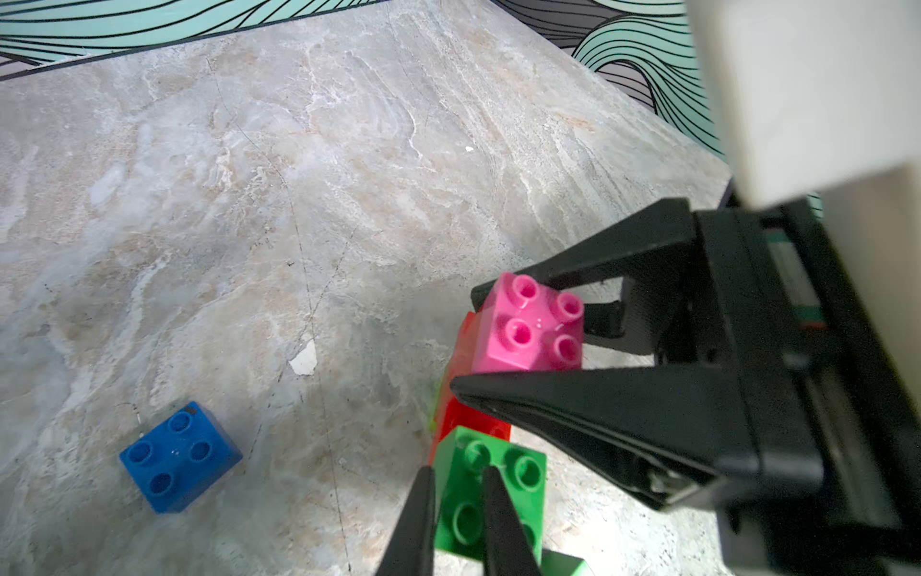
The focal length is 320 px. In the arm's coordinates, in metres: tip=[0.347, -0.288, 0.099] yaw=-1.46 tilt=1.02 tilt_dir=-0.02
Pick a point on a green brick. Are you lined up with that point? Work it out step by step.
Green brick: pixel (471, 450)
Where the gripper would land if lowered vertically: (455, 476)
Gap right in the image ~ 0.004 m
Gap up in the image ~ 0.007 m
Image right, in the arm's axes = (cos(yaw), sin(yaw)) = (cos(-1.46), sin(-1.46)) = (0.111, -0.994)
Image up, in the arm's axes = (-sin(yaw), cos(yaw)) = (0.994, 0.111)
Move = gap right * image right + gap up * image up = 0.004 * (0.111, -0.994) + 0.007 * (0.994, 0.111) = (0.007, -0.003) m
Goal = tip + move = (0.347, -0.288) + (0.007, -0.003) = (0.354, -0.291) m
Length of the move = sqrt(0.007**2 + (-0.003)**2) = 0.008 m
Lined up (within 0.02 m)? 0.008 < 0.02, so yes
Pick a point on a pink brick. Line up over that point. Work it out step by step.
Pink brick: pixel (532, 317)
Where the gripper would land if lowered vertically: (455, 476)
Gap right in the image ~ 0.021 m
Gap up in the image ~ 0.041 m
Image right, in the arm's axes = (cos(yaw), sin(yaw)) = (cos(-1.46), sin(-1.46)) = (0.111, -0.994)
Image up, in the arm's axes = (-sin(yaw), cos(yaw)) = (0.994, 0.111)
Move = gap right * image right + gap up * image up = 0.021 * (0.111, -0.994) + 0.041 * (0.994, 0.111) = (0.043, -0.016) m
Goal = tip + move = (0.347, -0.288) + (0.043, -0.016) = (0.390, -0.304) m
Length of the move = sqrt(0.043**2 + (-0.016)**2) = 0.046 m
Lined up before the move (within 0.02 m)? 0.046 >= 0.02, so no
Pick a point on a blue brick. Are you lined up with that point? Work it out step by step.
Blue brick: pixel (177, 461)
Where the gripper would land if lowered vertically: (455, 476)
Gap right in the image ~ -0.108 m
Gap up in the image ~ 0.009 m
Image right, in the arm's axes = (cos(yaw), sin(yaw)) = (cos(-1.46), sin(-1.46)) = (0.111, -0.994)
Image up, in the arm's axes = (-sin(yaw), cos(yaw)) = (0.994, 0.111)
Move = gap right * image right + gap up * image up = -0.108 * (0.111, -0.994) + 0.009 * (0.994, 0.111) = (-0.003, 0.108) m
Goal = tip + move = (0.347, -0.288) + (-0.003, 0.108) = (0.344, -0.180) m
Length of the move = sqrt((-0.003)**2 + 0.108**2) = 0.108 m
Lined up (within 0.02 m)? 0.108 >= 0.02, so no
